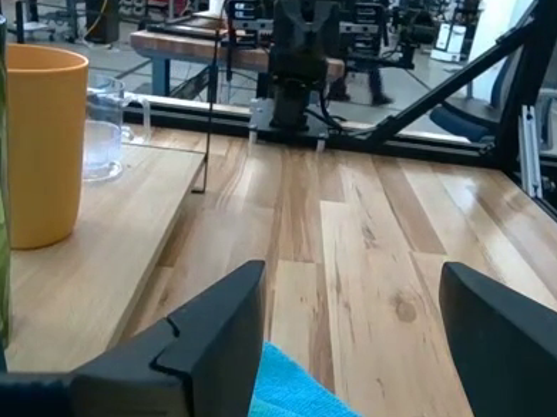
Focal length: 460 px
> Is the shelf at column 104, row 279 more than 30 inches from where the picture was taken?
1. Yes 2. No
2.
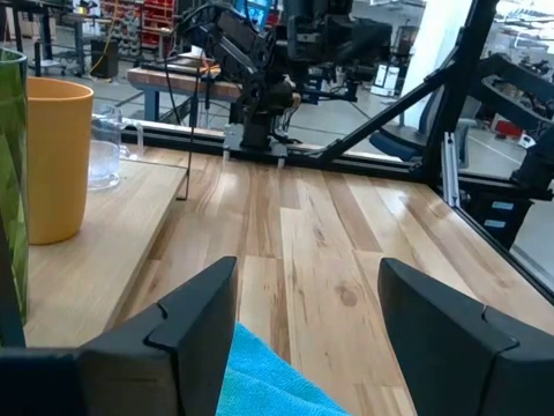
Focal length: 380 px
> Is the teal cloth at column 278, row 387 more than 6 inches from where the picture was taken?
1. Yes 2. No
1.
